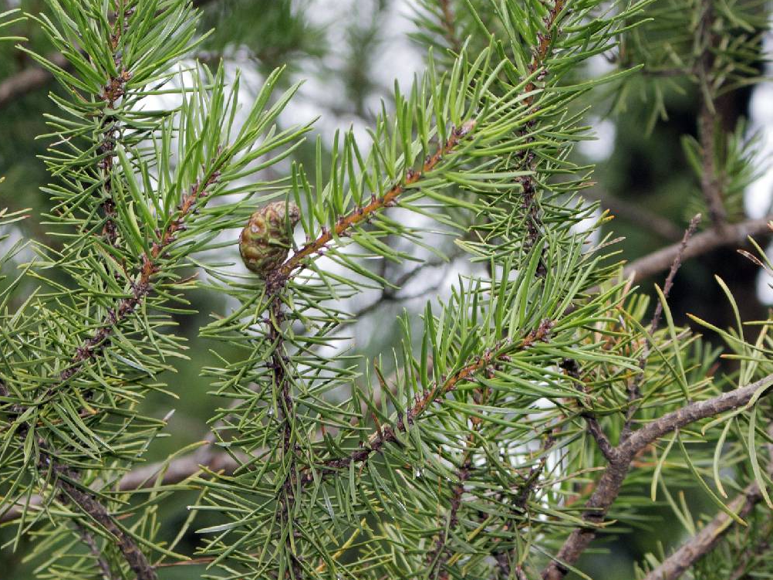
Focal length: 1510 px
Prompt: Please report the distance between the lens and the young green pine cone.
A) 425 millimeters
B) 642 millimeters
Response: B

Prompt: From the young green pine cone seen at 268,237, how far is the pine branch seen at 288,514?
A) 149 millimeters
B) 71 millimeters
Response: A

Prompt: How much is the distance from the surface at 441,410 to the surface at 757,550?
A) 291 millimeters
B) 611 millimeters
C) 139 millimeters
D) 1284 millimeters
Response: A

Prompt: How far is the pine branch seen at 288,514 from me, looking through this camera?
A) 1105 millimeters
B) 2654 millimeters
C) 1713 millimeters
D) 713 millimeters
Response: D

Prompt: Need depth of the surface at 441,410 from the camera.
A) 699 millimeters
B) 1456 millimeters
Response: A

Prompt: How far is the surface at 227,493 away from the surface at 568,28?
A) 75 millimeters
B) 279 millimeters
C) 145 millimeters
Response: B

